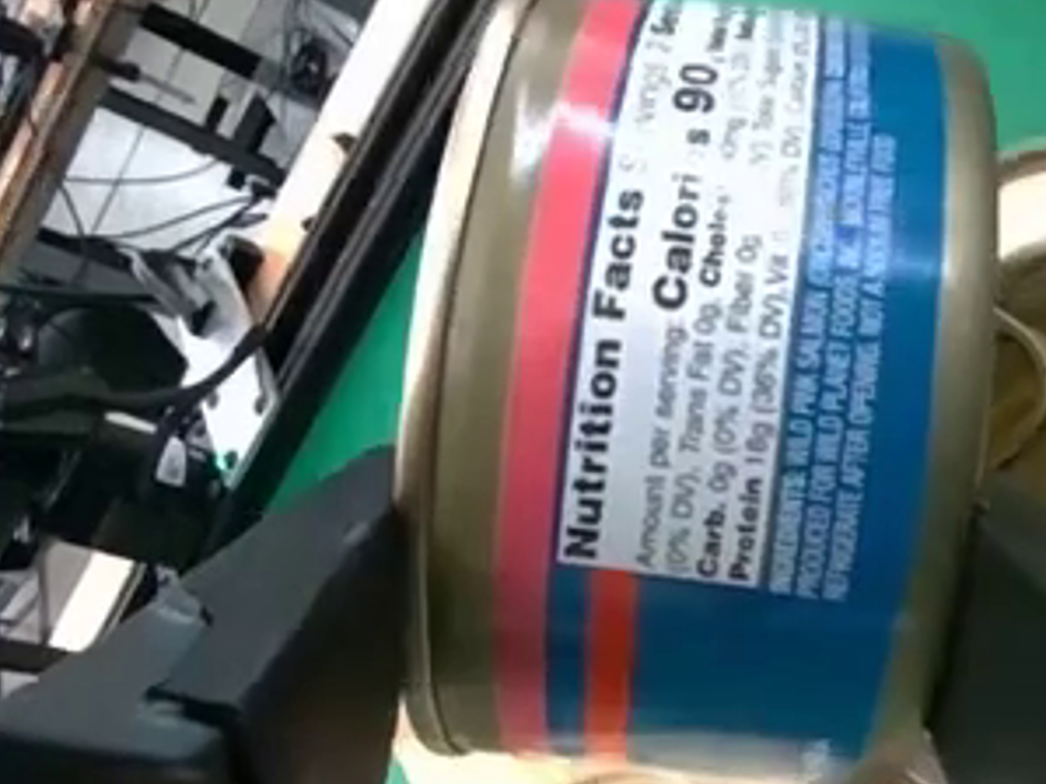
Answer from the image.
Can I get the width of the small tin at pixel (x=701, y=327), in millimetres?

44

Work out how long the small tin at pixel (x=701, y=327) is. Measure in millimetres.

66

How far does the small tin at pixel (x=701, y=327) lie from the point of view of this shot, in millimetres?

86

